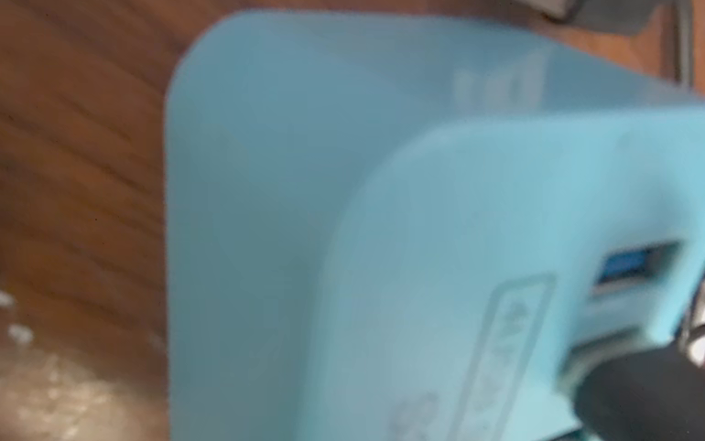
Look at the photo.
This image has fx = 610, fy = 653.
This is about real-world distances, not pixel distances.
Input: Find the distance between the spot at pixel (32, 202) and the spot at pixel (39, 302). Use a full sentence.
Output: The real-world distance between the spot at pixel (32, 202) and the spot at pixel (39, 302) is approximately 1.2 cm.
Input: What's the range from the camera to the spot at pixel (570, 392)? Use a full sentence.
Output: The range from the camera to the spot at pixel (570, 392) is 7.2 cm.
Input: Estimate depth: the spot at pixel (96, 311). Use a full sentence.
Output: The distance between the lens and the spot at pixel (96, 311) is 7.3 cm.
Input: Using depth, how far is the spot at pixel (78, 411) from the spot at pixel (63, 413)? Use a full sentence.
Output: The 3D distance between the spot at pixel (78, 411) and the spot at pixel (63, 413) comes to 0.2 cm.
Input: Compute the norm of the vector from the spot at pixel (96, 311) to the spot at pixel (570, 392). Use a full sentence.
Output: A string stretched from the spot at pixel (96, 311) to the spot at pixel (570, 392) would measure 5.7 cm.
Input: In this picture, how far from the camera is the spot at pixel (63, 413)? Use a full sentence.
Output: The picture puts the spot at pixel (63, 413) at a depth of 7.6 cm.
